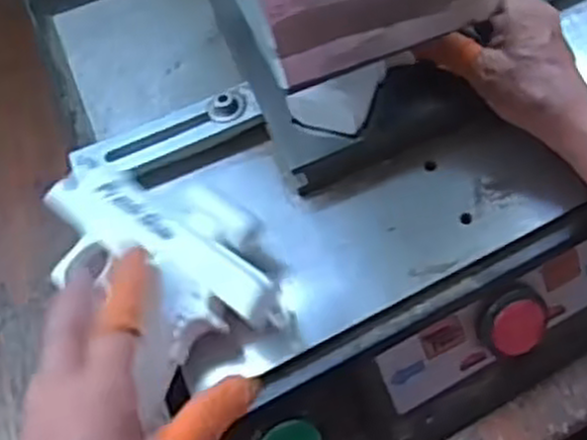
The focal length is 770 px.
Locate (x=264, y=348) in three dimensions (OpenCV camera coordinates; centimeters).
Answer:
(-1.2, 7.1, 46.0)

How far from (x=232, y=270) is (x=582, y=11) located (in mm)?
309

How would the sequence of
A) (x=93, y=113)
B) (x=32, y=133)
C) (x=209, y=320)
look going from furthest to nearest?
1. (x=32, y=133)
2. (x=93, y=113)
3. (x=209, y=320)

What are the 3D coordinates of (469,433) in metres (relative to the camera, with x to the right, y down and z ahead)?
(0.110, 0.131, 0.479)

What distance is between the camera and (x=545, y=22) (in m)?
0.435

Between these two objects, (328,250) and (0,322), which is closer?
(328,250)

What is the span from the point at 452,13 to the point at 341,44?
0.062 metres

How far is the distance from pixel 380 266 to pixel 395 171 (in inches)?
2.67

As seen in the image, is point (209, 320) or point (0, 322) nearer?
point (209, 320)

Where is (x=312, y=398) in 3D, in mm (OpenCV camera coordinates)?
(14, 99, 452)

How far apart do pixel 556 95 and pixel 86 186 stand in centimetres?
27.2

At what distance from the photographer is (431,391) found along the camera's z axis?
0.469 meters

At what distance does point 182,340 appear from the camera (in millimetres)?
427

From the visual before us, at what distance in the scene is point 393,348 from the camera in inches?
17.92

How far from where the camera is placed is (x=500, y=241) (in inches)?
17.48

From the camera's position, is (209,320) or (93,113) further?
(93,113)

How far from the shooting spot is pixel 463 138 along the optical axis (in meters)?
0.485

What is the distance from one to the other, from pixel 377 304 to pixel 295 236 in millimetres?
68

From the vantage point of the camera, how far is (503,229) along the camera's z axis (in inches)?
17.61

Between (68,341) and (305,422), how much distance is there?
0.429 ft

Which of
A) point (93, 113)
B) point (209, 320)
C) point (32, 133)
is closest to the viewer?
point (209, 320)

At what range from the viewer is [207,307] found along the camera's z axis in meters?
0.427

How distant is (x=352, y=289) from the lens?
17.53 inches
